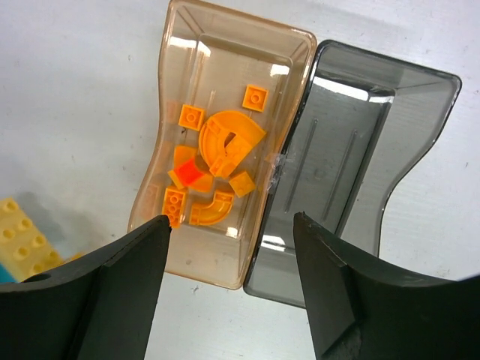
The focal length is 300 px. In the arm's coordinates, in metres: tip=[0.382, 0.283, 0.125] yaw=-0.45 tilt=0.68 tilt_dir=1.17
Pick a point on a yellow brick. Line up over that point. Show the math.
Yellow brick: pixel (19, 233)
Going straight down, the gripper lands at: (239, 186)
Error right in the picture ≈ -0.163 m
Error up in the picture ≈ -0.029 m
Picture right, in the arm's axes = (cos(yaw), sin(yaw)) = (cos(-0.45), sin(-0.45)) = (0.900, -0.435)
Picture up, in the arm's axes = (-sin(yaw), cos(yaw)) = (0.435, 0.900)
Move = error right × picture right + error up × picture up = -0.163 × (0.900, -0.435) + (-0.029) × (0.435, 0.900) = (-0.159, 0.045) m
New position = tip + move = (0.382, 0.283) + (-0.159, 0.045) = (0.223, 0.328) m
Length of the move = √((-0.159)² + 0.045²) = 0.165 m
Lined up already (within 0.02 m)? 0.165 ≥ 0.02, so no
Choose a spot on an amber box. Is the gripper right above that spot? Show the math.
Amber box: pixel (196, 259)
Going straight down, the gripper lands at: (239, 186)
Error right in the picture ≈ -0.040 m
Error up in the picture ≈ -0.069 m
Picture right, in the arm's axes = (cos(yaw), sin(yaw)) = (cos(-0.45), sin(-0.45)) = (0.900, -0.435)
Picture up, in the arm's axes = (-sin(yaw), cos(yaw)) = (0.435, 0.900)
Move = error right × picture right + error up × picture up = -0.040 × (0.900, -0.435) + (-0.069) × (0.435, 0.900) = (-0.066, -0.045) m
New position = tip + move = (0.382, 0.283) + (-0.066, -0.045) = (0.316, 0.238) m
Length of the move = √((-0.066)² + (-0.045)²) = 0.080 m
Lined up (within 0.02 m)? 0.080 ≥ 0.02, so no
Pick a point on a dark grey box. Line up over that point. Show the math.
Dark grey box: pixel (352, 172)
Going straight down, the gripper lands at: (239, 186)
Error right in the picture ≈ 0.090 m
Error up in the picture ≈ 0.008 m
Picture right, in the arm's axes = (cos(yaw), sin(yaw)) = (cos(-0.45), sin(-0.45)) = (0.900, -0.435)
Picture up, in the arm's axes = (-sin(yaw), cos(yaw)) = (0.435, 0.900)
Move = error right × picture right + error up × picture up = 0.090 × (0.900, -0.435) + 0.008 × (0.435, 0.900) = (0.084, -0.032) m
New position = tip + move = (0.382, 0.283) + (0.084, -0.032) = (0.466, 0.251) m
Length of the move = √(0.084² + (-0.032)²) = 0.090 m
Lined up already (within 0.02 m)? 0.090 ≥ 0.02, so no
